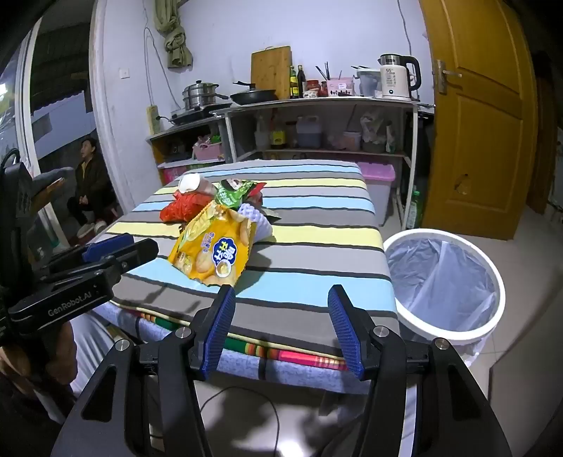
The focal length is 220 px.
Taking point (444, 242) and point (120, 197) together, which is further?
point (120, 197)

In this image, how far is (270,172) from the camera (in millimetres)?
567

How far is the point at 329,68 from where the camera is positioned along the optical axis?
962 millimetres

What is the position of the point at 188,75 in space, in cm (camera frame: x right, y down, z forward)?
(-81.0, -143.0, 140.1)

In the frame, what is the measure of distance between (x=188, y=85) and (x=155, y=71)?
0.373 m

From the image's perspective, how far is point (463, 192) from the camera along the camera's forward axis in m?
0.882

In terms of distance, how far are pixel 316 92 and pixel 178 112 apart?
993 mm

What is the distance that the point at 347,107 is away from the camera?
1218 millimetres

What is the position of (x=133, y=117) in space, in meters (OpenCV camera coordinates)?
(-1.057, -0.859, 1.125)

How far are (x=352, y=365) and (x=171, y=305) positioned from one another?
220 mm

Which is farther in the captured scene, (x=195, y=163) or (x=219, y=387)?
(x=195, y=163)

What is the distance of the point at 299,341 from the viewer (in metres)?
0.167

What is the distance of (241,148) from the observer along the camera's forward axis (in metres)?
1.310

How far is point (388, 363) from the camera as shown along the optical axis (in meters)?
0.056

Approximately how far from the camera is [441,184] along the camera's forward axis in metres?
0.921

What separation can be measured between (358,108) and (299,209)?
4.071ft

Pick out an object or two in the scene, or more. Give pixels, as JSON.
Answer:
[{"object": "white bin", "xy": [450, 326]}]

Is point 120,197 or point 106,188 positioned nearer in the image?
point 120,197
